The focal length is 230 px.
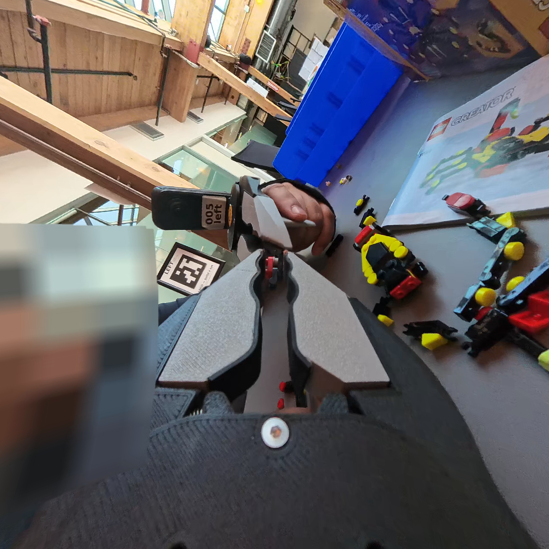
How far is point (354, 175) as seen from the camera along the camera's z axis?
1.056 feet

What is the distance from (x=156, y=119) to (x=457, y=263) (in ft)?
18.58

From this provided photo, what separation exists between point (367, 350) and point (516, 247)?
0.285 feet

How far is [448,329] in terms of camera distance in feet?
0.37

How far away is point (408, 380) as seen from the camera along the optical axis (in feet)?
0.21

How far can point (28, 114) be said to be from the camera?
38.59 inches

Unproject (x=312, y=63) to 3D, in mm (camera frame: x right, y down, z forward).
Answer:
(511, -2860, 3128)

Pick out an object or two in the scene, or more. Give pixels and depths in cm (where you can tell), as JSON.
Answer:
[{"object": "blue bin", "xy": [335, 98], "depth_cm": 35.7}, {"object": "instruction booklet", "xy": [475, 142], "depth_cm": 15.1}, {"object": "yellow-and-black brick model", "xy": [386, 261], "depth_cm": 15.3}, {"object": "jointed brick chain", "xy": [499, 282]}]

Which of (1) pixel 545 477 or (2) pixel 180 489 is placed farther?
(1) pixel 545 477

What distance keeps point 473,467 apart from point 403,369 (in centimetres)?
2.3

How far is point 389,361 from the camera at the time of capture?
0.07m

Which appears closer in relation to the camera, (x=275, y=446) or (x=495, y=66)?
(x=275, y=446)

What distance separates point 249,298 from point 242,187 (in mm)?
164

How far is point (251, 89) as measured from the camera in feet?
14.55

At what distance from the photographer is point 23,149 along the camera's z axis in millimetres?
2560

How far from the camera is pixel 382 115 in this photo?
333 mm

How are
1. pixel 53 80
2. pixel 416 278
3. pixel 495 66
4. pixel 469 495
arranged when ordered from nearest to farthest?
1. pixel 469 495
2. pixel 416 278
3. pixel 495 66
4. pixel 53 80

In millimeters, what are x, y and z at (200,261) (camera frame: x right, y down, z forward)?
(-399, -71, 1238)
